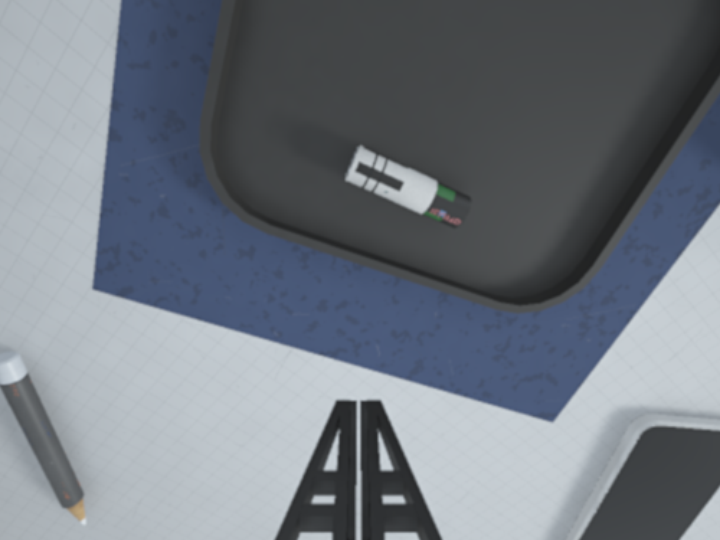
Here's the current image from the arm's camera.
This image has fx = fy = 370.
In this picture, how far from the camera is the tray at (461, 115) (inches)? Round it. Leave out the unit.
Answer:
6
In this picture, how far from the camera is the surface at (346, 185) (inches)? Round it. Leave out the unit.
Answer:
6
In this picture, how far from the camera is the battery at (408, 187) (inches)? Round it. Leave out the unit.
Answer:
6
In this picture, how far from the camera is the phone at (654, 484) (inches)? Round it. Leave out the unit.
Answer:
9
